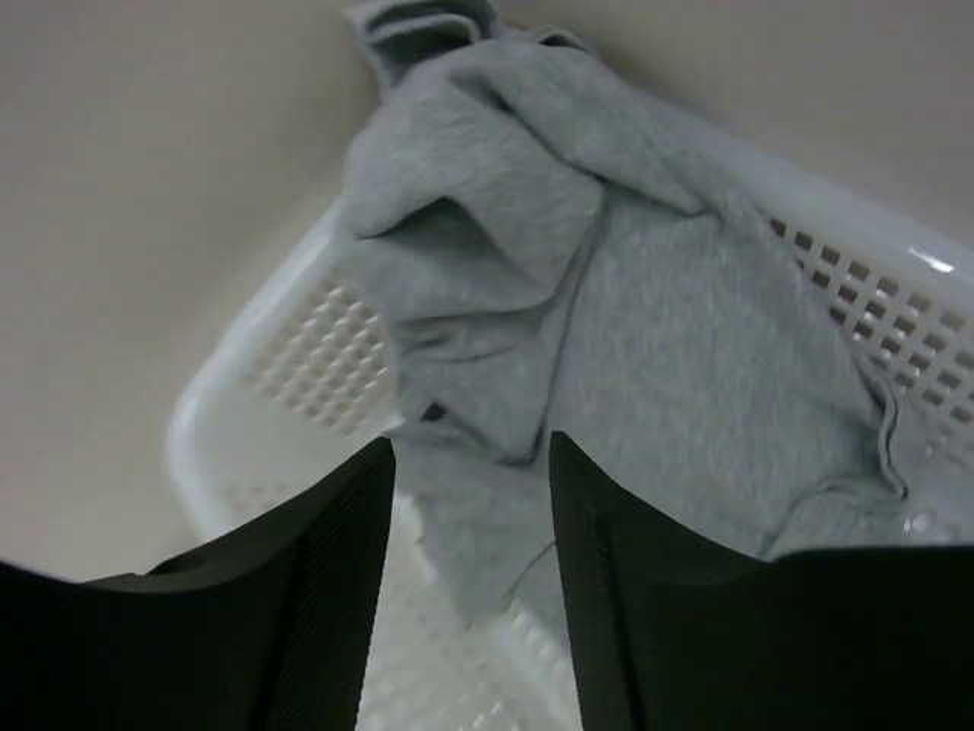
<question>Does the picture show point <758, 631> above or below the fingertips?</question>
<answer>Point <758, 631> appears below the fingertips in the picture.</answer>
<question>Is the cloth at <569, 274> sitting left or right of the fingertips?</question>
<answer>The answer is right.</answer>
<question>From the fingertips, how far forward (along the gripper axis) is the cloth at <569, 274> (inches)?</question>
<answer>4.8 in or so.</answer>
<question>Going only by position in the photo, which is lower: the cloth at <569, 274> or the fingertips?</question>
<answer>The fingertips are lower in the photo.</answer>
